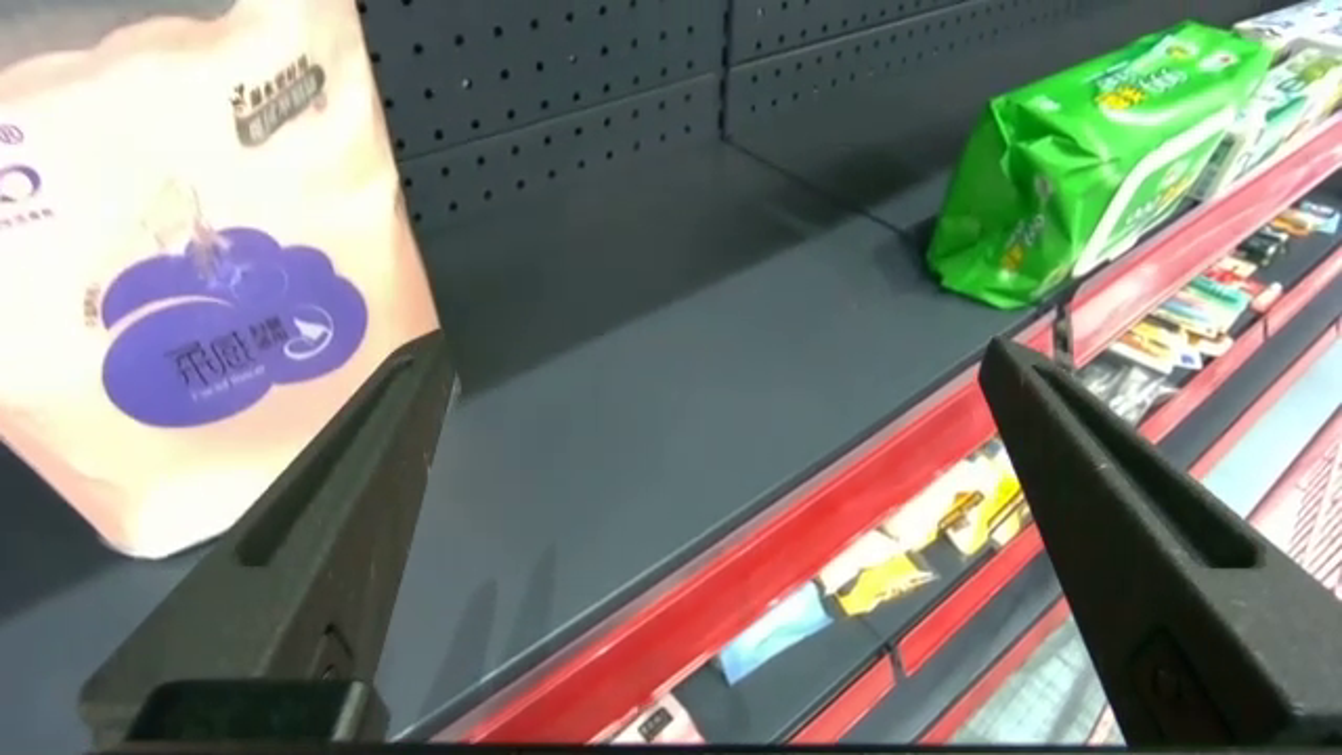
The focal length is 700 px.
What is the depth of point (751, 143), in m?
0.57
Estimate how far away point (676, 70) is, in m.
0.53
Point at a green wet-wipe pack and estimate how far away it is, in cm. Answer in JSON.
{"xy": [1083, 160], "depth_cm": 33.1}
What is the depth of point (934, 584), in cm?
75.1
